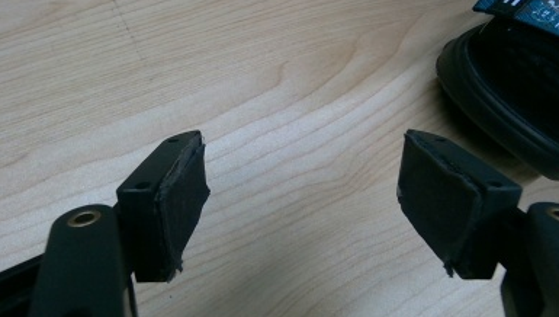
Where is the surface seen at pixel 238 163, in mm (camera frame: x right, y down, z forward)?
(-20, 2, 152)

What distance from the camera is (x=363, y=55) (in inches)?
7.53

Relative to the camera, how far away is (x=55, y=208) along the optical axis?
13.4cm

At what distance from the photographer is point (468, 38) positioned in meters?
0.166

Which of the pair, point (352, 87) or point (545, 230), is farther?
point (352, 87)

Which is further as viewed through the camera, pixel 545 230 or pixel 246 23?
pixel 246 23

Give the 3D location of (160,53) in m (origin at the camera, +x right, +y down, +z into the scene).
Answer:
(-0.067, -0.059, 0.177)

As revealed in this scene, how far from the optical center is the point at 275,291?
12.8 centimetres

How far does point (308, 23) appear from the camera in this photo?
0.653ft

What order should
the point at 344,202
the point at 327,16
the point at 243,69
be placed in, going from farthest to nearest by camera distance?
1. the point at 327,16
2. the point at 243,69
3. the point at 344,202

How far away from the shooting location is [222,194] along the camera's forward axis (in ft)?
0.473

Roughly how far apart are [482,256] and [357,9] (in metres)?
0.182

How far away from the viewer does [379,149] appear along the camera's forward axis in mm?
163

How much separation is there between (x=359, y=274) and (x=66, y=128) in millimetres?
152

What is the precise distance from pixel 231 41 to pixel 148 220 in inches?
5.56

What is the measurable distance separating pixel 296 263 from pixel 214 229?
0.127 feet

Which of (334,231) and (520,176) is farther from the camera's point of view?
(520,176)

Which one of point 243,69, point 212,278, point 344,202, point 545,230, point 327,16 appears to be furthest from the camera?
point 327,16

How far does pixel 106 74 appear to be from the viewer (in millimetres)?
167

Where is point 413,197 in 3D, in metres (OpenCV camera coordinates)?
(0.041, 0.012, 0.096)

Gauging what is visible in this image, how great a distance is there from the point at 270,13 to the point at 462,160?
15.9 cm

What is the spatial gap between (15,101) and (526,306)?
21.1 cm

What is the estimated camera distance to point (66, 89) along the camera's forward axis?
16.1 centimetres
